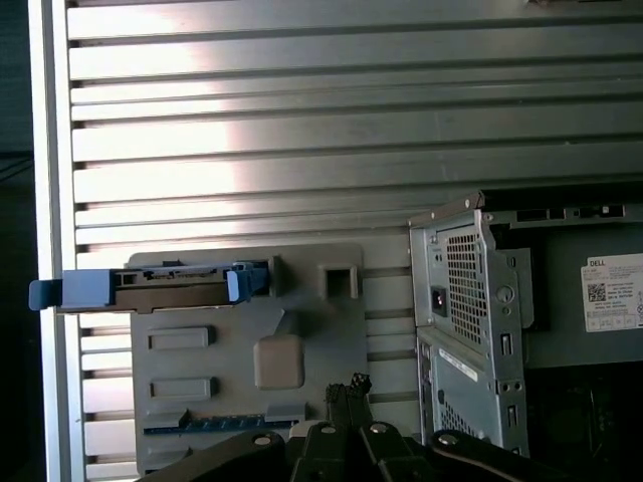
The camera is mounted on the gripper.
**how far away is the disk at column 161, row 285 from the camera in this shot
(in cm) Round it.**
22 centimeters.

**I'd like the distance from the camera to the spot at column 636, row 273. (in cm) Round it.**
22 centimeters.

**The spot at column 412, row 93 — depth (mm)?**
383 millimeters.

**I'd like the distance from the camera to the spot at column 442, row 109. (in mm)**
383 millimeters.

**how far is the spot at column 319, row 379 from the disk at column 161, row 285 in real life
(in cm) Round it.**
20 centimeters.

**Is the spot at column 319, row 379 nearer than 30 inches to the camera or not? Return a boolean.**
True

